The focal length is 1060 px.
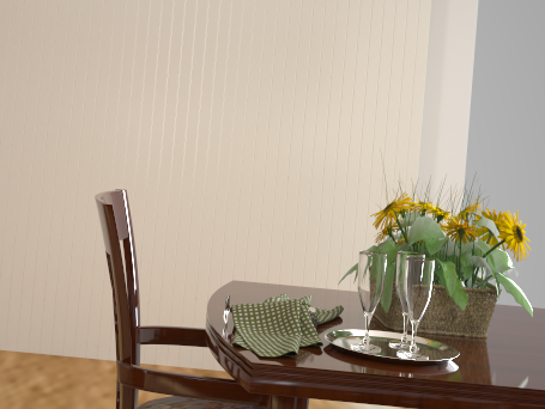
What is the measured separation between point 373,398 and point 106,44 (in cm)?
331

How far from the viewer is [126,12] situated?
4560 mm

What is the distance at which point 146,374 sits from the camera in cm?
169

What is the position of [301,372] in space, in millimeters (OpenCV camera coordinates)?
(37, 231, 1516)

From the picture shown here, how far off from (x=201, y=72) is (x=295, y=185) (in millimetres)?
642

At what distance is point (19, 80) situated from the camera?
14.9 ft

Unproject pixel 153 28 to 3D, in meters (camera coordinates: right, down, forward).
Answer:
(-0.52, -0.77, 4.57)

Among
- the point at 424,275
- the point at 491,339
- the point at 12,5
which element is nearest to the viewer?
the point at 424,275

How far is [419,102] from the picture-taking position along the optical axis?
4686mm

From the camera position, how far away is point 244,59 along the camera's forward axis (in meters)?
4.61

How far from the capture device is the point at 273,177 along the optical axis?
4666 millimetres

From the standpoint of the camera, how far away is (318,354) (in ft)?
5.27

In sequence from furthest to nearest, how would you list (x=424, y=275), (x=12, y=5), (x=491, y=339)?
1. (x=12, y=5)
2. (x=491, y=339)
3. (x=424, y=275)

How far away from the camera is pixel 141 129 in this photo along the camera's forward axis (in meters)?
4.61

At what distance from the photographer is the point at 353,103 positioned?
4665 mm

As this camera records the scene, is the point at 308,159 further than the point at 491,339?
Yes

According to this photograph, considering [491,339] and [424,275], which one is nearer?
[424,275]

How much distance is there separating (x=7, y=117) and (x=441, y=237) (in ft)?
10.2

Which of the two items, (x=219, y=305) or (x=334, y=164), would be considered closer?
(x=219, y=305)

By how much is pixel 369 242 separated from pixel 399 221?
2.84 metres

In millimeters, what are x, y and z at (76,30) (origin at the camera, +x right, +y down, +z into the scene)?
(-858, -761, 4549)

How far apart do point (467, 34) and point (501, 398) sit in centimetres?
341

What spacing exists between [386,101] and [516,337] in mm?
2841
